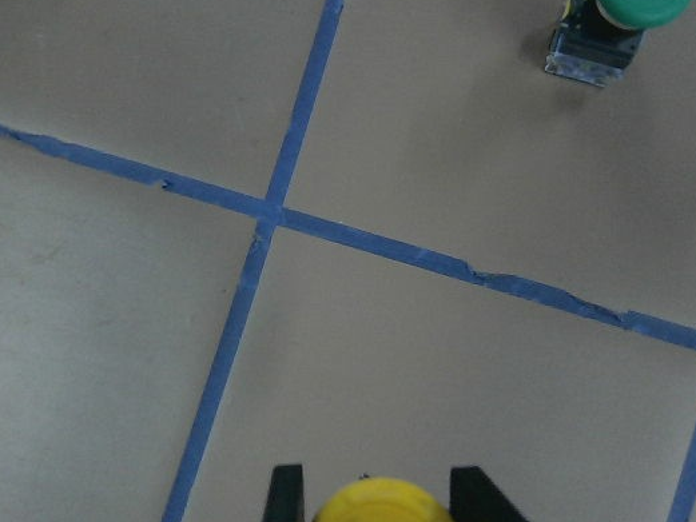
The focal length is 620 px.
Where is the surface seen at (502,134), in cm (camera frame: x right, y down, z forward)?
(7.9, -6.5, 32.2)

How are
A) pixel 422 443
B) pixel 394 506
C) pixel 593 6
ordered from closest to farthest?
pixel 394 506, pixel 593 6, pixel 422 443

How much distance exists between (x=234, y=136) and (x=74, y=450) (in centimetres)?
18.4

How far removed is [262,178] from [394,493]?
0.213 m

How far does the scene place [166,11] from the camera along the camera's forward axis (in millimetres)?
334

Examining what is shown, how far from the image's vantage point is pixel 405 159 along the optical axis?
0.323 m

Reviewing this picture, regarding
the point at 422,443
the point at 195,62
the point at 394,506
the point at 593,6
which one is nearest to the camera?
the point at 394,506

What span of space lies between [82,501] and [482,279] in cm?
23.6

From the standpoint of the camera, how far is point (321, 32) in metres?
0.330

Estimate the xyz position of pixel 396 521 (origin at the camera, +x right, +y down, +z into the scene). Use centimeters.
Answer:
(1.1, 6.0, 14.1)

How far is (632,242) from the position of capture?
0.316 metres

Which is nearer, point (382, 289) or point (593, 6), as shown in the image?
point (593, 6)

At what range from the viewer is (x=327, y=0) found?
332 millimetres

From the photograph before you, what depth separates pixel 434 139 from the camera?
1.061 ft

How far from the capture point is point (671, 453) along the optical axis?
0.307 meters

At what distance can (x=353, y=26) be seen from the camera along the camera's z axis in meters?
0.330

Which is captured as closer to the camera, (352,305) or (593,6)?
(593,6)

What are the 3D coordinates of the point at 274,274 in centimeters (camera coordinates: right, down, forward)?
(-3.8, 0.7, 32.1)

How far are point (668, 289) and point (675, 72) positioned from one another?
4.35 inches

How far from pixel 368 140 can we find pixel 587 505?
213mm

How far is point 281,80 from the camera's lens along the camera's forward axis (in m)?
0.329

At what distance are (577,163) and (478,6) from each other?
97 millimetres
